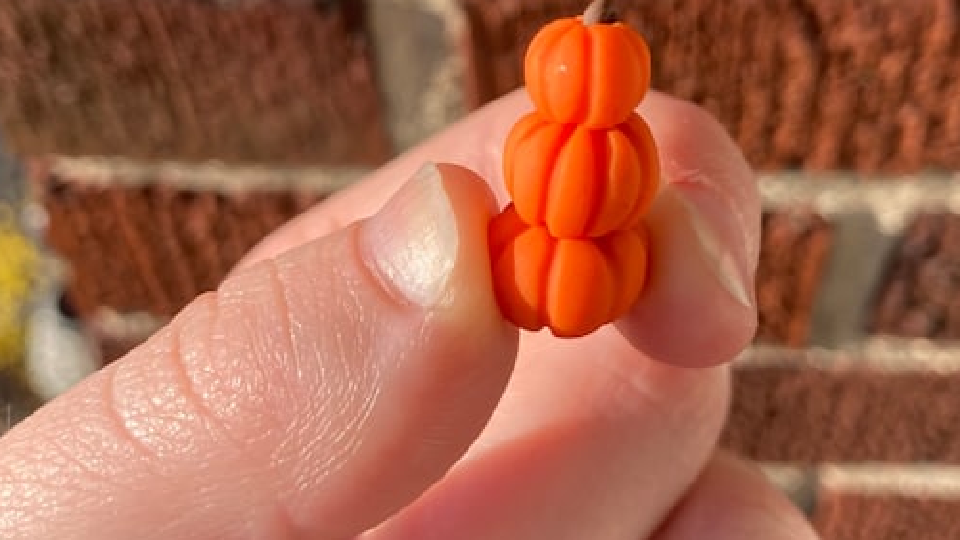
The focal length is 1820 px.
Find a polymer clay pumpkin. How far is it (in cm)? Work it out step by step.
Location: (577, 179)
Edge pixels: (562, 336), (596, 2)
Size in pixels = √((596 - 562)² + (336 - 2)²) = 336 px
Actual size ≈ 2.5 cm
Distance = focal length × actual size / size in pixels = 1820 × 2.5 / 336 = 13.5 cm
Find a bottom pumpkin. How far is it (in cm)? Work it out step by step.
Location: (564, 274)
Edge pixels: (491, 269), (644, 282)
Size in pixels = √((644 - 491)² + (282 - 269)²) = 154 px
Actual size ≈ 1.2 cm
Distance = focal length × actual size / size in pixels = 1820 × 1.2 / 154 = 14.2 cm
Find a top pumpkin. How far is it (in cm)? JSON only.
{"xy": [587, 69], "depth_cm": 13.4}
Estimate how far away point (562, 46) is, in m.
0.135
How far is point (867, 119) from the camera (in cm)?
19.6
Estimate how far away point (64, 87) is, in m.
0.202
